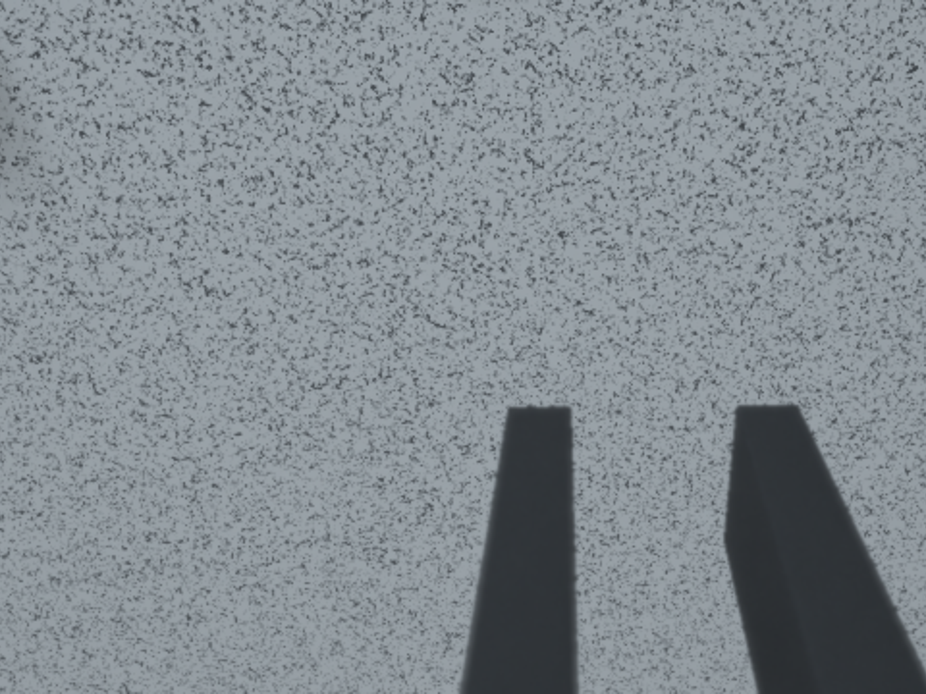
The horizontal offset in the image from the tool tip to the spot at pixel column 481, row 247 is 1.4 inches to the left.
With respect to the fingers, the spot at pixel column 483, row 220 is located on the left.
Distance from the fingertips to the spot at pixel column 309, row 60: 8.9 inches.
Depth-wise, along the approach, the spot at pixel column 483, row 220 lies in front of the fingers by 8.3 inches.
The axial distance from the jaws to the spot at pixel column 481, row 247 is 8.3 inches.
